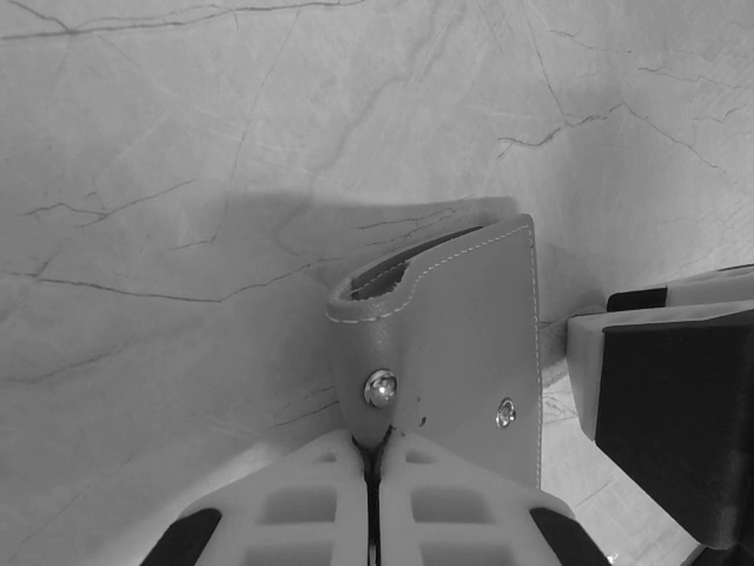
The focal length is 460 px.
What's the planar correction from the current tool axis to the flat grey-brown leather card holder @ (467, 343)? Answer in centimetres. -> Right 2.4 centimetres, then up 0.6 centimetres
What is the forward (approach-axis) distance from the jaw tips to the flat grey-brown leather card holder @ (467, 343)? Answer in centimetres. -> About 3.3 centimetres
